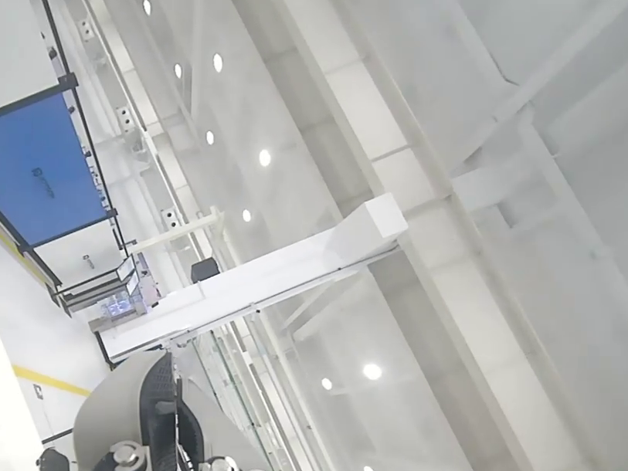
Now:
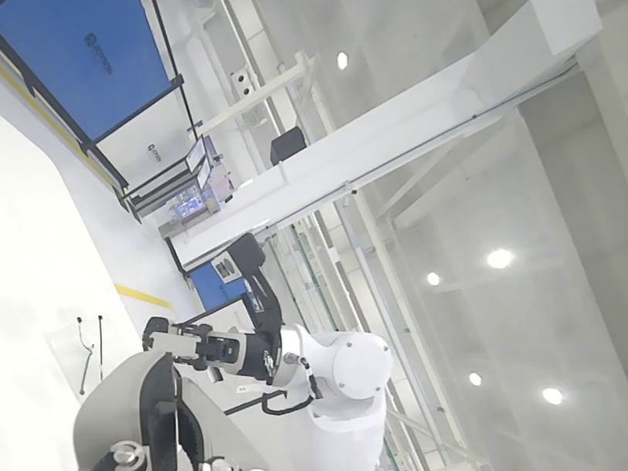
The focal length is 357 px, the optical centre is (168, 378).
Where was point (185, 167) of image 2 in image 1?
[116, 276]
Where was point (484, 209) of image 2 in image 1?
[357, 332]
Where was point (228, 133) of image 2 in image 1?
[158, 253]
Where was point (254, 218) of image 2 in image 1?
[177, 323]
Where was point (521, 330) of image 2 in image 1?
[397, 432]
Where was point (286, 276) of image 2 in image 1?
[208, 373]
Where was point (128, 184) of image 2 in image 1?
[62, 283]
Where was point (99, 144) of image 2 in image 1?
[36, 248]
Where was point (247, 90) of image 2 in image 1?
[174, 224]
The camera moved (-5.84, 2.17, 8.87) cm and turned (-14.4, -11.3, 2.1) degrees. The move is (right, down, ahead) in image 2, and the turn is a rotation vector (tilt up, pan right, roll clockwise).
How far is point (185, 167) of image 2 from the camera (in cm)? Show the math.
Match in image 1: (116, 276)
Lens distortion: small
Corrected for the turn = (116, 276) rotated by (14.4, 11.3, -2.1) degrees = (179, 172)
Disparity in x = 179 - 185 = -6 px, too small to triangulate
Depth by eye ≈ 347.6 cm
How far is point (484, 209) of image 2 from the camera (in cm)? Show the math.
Match in image 1: (357, 332)
Lens distortion: too large to triangulate
Depth by eye ≈ 261.3 cm
